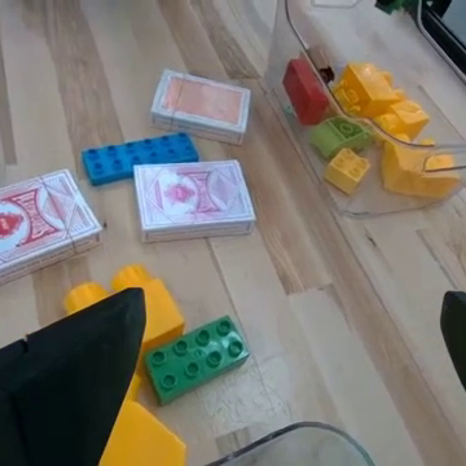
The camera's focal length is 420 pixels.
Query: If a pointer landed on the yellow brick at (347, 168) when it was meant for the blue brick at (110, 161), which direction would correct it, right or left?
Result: Left
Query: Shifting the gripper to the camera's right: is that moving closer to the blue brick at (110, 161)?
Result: No
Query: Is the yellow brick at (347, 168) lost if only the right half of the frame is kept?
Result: No
